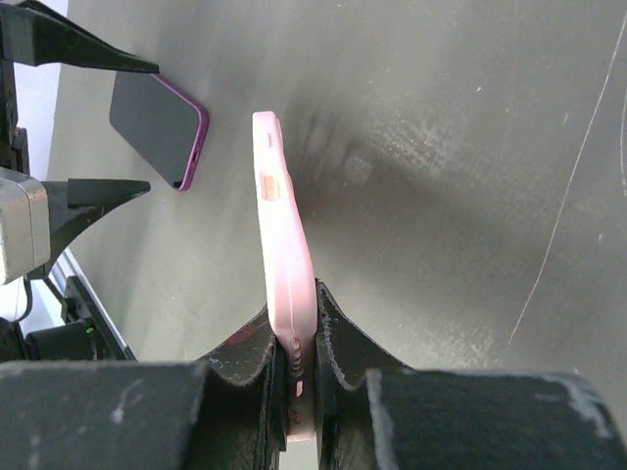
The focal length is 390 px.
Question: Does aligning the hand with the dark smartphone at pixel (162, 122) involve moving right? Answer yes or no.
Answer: no

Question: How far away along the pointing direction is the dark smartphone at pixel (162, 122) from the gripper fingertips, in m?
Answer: 0.200

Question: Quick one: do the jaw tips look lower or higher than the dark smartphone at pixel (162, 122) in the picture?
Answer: lower

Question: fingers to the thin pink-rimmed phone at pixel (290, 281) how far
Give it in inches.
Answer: 2.0

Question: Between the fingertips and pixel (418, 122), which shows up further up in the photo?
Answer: pixel (418, 122)

